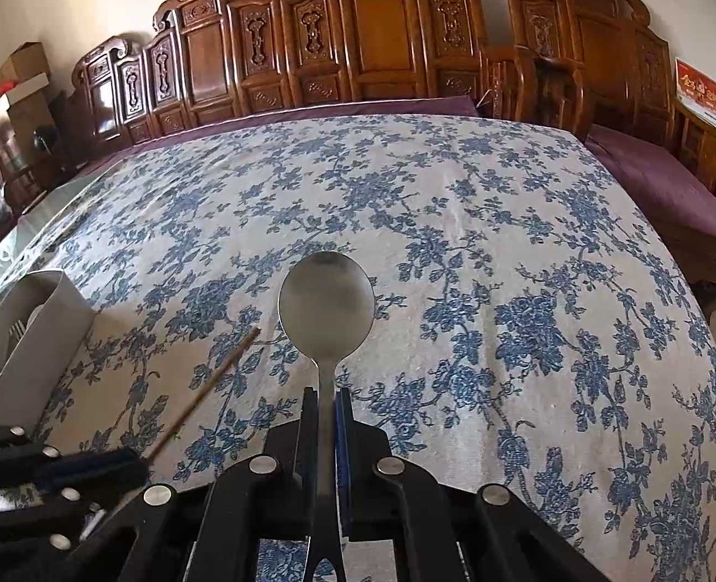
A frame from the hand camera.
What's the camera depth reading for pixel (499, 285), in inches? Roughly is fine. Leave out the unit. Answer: 9
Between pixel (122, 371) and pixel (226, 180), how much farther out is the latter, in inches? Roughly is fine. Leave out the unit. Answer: 8
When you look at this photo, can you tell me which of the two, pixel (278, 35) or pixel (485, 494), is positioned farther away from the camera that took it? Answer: pixel (278, 35)
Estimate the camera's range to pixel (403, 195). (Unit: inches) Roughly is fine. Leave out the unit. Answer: 13
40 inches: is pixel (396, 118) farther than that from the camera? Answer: nope
